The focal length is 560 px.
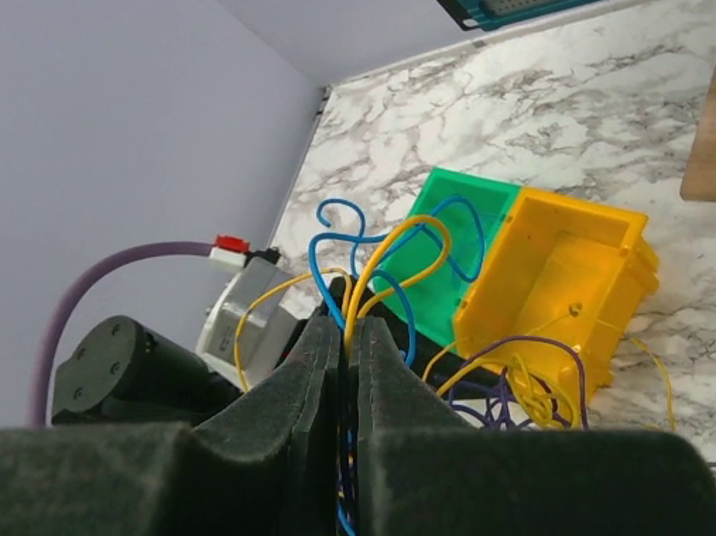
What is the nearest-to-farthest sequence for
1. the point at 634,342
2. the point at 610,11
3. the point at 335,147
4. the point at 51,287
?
the point at 634,342
the point at 610,11
the point at 51,287
the point at 335,147

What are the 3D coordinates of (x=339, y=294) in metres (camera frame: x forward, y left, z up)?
(0.336, 0.011, -0.016)

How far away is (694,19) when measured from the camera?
54.3 cm

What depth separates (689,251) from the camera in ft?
1.51

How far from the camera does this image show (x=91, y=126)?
0.78m

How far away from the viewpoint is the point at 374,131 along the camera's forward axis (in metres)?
0.84

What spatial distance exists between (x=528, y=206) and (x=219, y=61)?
0.62 meters

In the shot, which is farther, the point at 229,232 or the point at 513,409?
the point at 229,232

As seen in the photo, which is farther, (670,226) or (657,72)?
(657,72)

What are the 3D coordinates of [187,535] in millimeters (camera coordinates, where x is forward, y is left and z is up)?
(35, 11, -17)

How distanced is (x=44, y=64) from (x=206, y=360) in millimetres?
648

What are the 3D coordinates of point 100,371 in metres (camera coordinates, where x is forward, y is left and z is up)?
(0.300, 0.137, -0.055)

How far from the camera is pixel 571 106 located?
60.5 centimetres

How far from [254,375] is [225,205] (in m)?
0.67

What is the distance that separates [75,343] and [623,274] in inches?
27.58

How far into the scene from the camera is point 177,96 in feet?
2.81

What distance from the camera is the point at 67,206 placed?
762 millimetres

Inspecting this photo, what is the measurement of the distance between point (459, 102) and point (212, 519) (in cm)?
74.9

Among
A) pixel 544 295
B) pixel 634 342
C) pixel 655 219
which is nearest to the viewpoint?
pixel 634 342

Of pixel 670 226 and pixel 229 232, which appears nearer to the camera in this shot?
pixel 670 226

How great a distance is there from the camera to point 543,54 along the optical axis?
66.6 cm

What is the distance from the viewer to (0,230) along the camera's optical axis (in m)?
0.71
